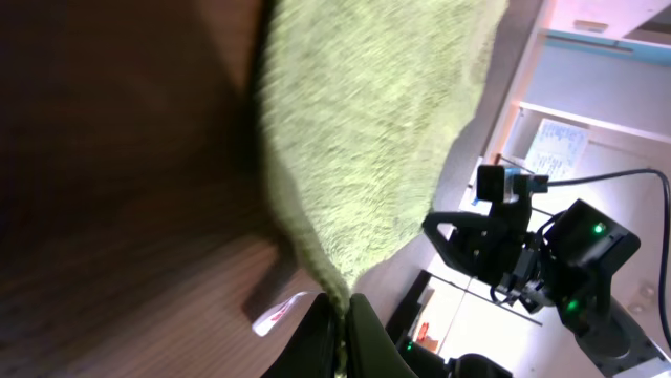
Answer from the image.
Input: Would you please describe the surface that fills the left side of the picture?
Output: It is a dark brown surface that looks like wood.
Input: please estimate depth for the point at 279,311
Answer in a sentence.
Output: From the viewpoint of this photo, the point at 279,311 is 13.9 cm away.
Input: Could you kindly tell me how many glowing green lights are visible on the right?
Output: Two
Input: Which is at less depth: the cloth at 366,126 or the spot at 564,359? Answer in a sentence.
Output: From the camera's viewpoint, the closer of the cloth at 366,126 and the spot at 564,359 is the cloth at 366,126.
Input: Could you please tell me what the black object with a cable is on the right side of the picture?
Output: A robot arm
